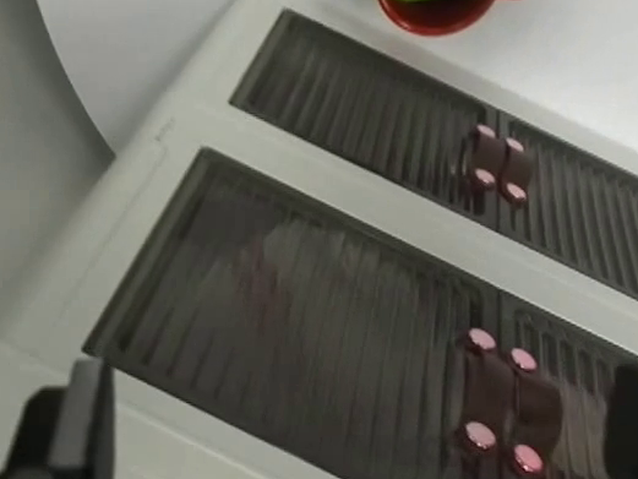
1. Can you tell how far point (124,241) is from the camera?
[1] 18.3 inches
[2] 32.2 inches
1
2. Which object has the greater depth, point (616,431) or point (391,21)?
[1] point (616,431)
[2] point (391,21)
2
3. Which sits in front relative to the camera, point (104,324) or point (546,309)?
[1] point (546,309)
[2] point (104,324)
2
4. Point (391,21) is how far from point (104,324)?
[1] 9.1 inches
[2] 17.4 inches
2
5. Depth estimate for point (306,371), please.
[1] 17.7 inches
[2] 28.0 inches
1
